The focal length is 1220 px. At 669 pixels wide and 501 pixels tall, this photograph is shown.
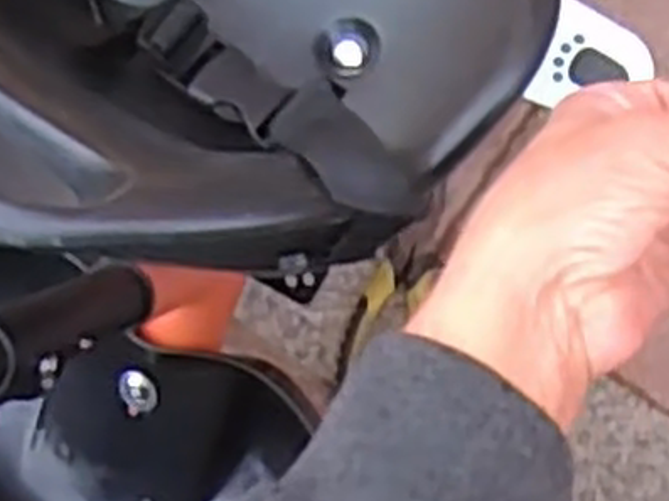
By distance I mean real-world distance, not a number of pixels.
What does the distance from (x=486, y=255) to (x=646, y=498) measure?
0.465 metres

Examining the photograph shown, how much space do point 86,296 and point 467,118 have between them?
0.168 metres

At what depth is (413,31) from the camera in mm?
495

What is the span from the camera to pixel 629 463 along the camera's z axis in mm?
742

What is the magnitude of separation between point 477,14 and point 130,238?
8.30 inches

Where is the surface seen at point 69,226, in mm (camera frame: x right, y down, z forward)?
(-68, -6, 323)

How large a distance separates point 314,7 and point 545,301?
0.231 m

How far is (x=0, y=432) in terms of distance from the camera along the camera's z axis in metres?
0.643

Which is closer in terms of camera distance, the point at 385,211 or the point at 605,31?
the point at 385,211

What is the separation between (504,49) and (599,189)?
0.539ft

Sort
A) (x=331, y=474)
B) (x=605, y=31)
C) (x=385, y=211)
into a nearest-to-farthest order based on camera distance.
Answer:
(x=331, y=474) < (x=385, y=211) < (x=605, y=31)

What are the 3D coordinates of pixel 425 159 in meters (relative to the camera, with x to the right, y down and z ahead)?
(0.034, -0.034, 0.459)

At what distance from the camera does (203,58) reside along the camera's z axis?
19.16 inches

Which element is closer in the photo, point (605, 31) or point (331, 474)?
point (331, 474)

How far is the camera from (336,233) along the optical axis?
1.157 ft

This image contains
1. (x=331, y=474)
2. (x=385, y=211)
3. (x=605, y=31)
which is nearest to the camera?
(x=331, y=474)

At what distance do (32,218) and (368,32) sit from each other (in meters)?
0.213

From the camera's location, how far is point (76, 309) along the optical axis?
49.2 centimetres

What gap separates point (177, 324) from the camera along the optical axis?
0.592 metres

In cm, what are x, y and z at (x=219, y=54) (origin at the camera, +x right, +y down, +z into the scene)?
(-4.5, -7.8, 48.9)

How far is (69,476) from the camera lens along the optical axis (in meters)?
0.652

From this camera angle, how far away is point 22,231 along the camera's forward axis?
0.318 m
